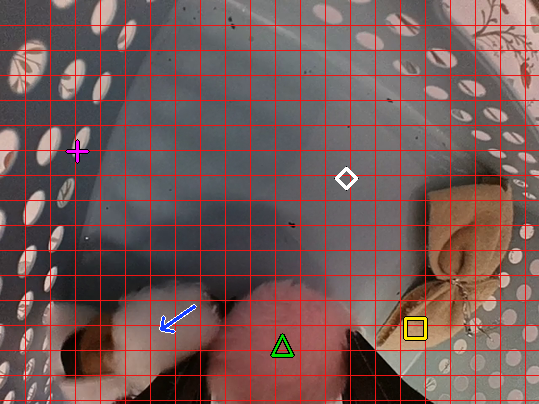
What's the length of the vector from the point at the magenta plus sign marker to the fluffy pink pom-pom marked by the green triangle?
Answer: 0.078 m.
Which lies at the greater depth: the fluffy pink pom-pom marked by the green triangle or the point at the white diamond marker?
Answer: The point at the white diamond marker.
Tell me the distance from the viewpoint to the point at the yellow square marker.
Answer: 0.117 m.
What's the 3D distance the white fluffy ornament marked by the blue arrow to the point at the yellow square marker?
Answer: 0.114 m.
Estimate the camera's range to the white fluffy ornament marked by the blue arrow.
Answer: 0.072 m.
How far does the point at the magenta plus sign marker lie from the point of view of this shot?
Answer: 0.062 m.
